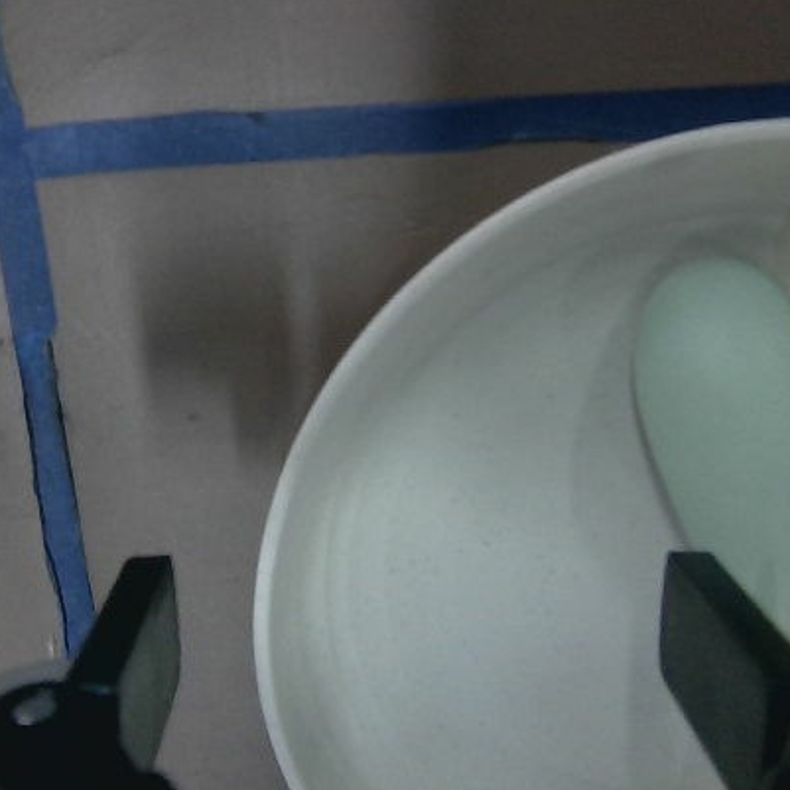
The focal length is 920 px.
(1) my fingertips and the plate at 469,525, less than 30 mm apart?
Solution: nope
